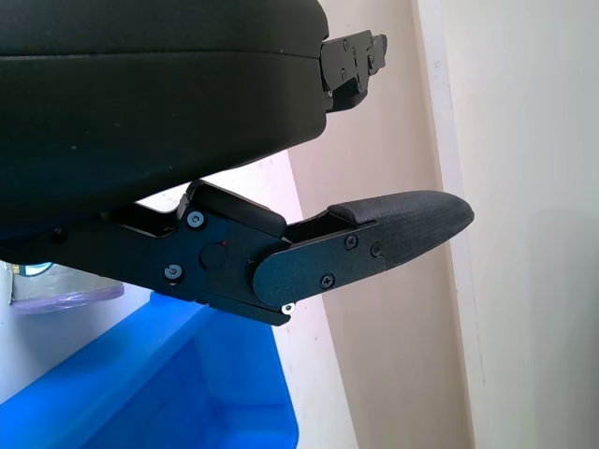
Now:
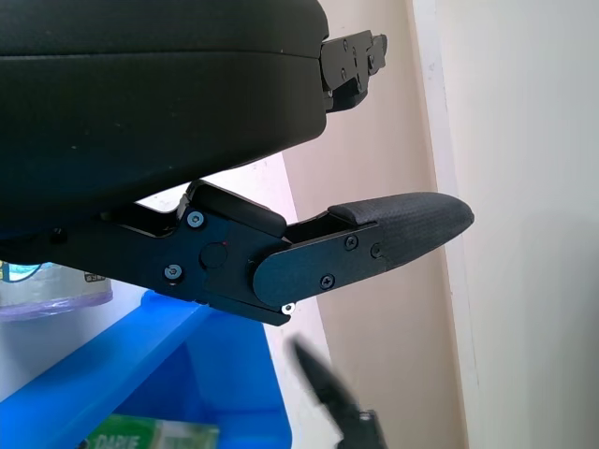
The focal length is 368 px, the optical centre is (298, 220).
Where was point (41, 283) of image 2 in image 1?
[56, 278]
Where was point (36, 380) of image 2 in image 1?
[50, 372]
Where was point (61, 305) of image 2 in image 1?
[75, 299]
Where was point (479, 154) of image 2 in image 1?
[485, 153]
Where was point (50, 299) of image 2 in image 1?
[65, 293]
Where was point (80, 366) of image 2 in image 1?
[93, 359]
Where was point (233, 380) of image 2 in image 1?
[240, 375]
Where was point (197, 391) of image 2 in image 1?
[204, 386]
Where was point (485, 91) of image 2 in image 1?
[490, 89]
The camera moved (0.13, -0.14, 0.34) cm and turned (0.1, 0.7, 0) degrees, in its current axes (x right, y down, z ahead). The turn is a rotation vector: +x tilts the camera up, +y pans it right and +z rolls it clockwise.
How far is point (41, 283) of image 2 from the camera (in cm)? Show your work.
Match in image 1: (56, 278)
Lens distortion: small
Without the rotation = (56, 278) rotated by (-0.1, -0.7, 0) degrees = (49, 279)
Disparity in x = 49 - 41 = 8 px, too small to triangulate
Depth by eye: about 16.9 cm
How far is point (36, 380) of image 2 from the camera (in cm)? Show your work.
Match in image 1: (50, 372)
Lens distortion: small
Without the rotation = (50, 372) rotated by (-0.1, -0.7, 0) degrees = (43, 374)
Disparity in x = 43 - 36 = 7 px, too small to triangulate
Depth by eye: about 18.6 cm
